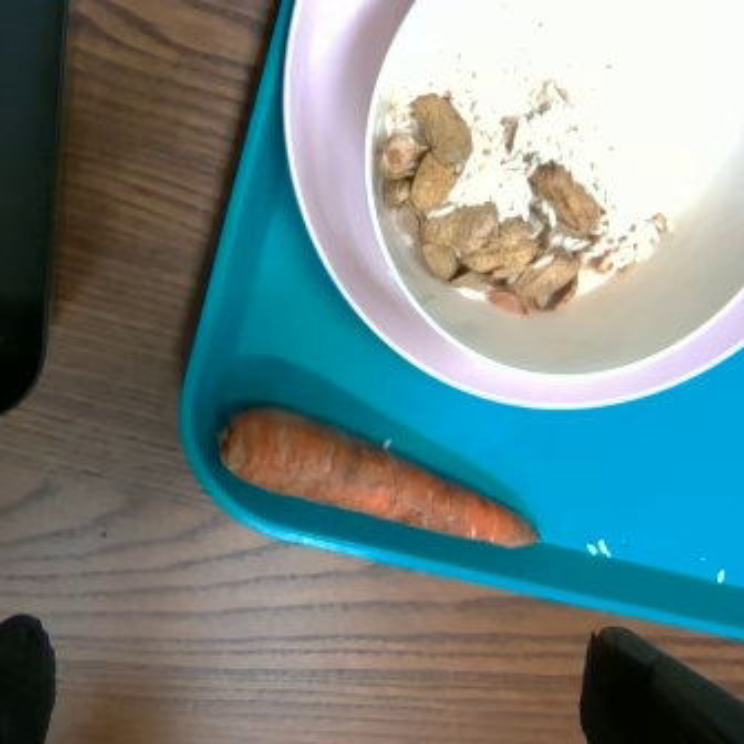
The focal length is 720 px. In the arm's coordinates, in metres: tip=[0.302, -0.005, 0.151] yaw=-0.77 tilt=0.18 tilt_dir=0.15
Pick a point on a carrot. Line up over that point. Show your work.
Carrot: at (297, 457)
Where the gripper would land: (267, 356)
Gap right in the image ≈ 0.008 m
Gap up in the image ≈ -0.027 m
Image right, in the arm's axes = (cos(yaw), sin(yaw)) = (cos(-0.77), sin(-0.77)) = (0.718, -0.696)
Image up, in the arm's axes = (-sin(yaw), cos(yaw)) = (0.696, 0.718)
Move = gap right · image right + gap up · image up = 0.008 · (0.718, -0.696) + (-0.027) · (0.696, 0.718) = (-0.013, -0.025) m
Target = tip + move = (0.302, -0.005) + (-0.013, -0.025) = (0.289, -0.030) m
Distance to move = √((-0.013)² + (-0.025)²) = 0.028 m
Lined up before the move (within 0.02 m)? 0.028 ≥ 0.02, so no
